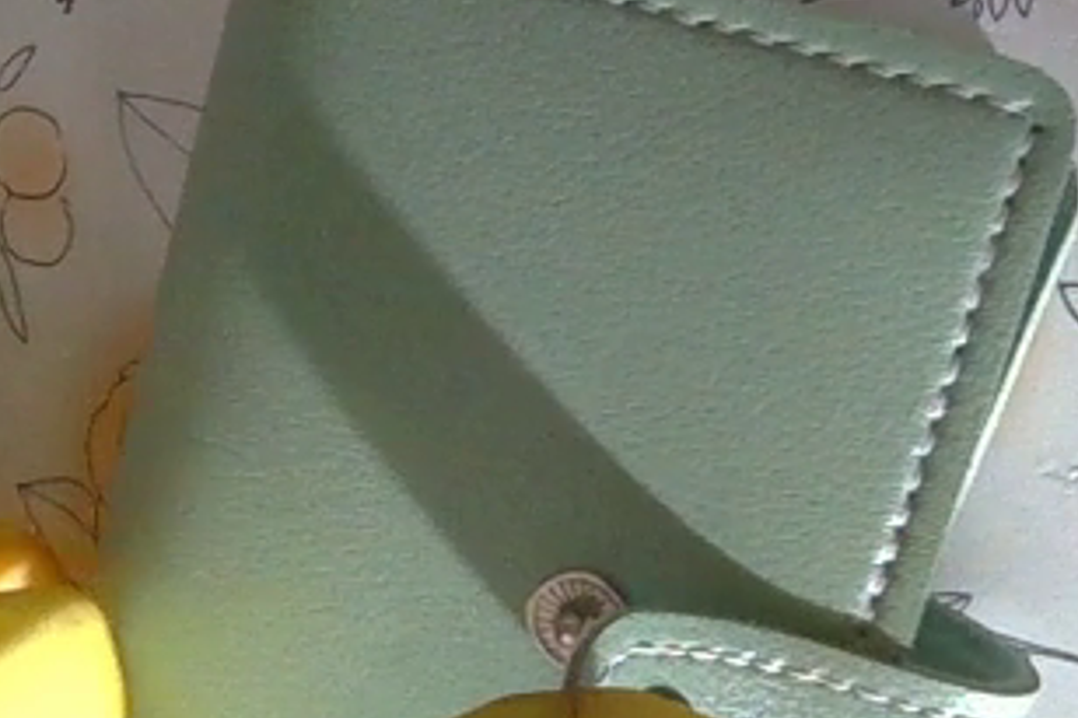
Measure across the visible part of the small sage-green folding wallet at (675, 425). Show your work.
Physical span ≈ 7.3 cm
Edges: (144, 378), (977, 453)
Apparent span = √((977 − 144)² + (453 − 378)²) = 836 px
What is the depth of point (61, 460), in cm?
15.1
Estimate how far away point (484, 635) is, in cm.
11.4
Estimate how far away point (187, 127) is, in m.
0.142
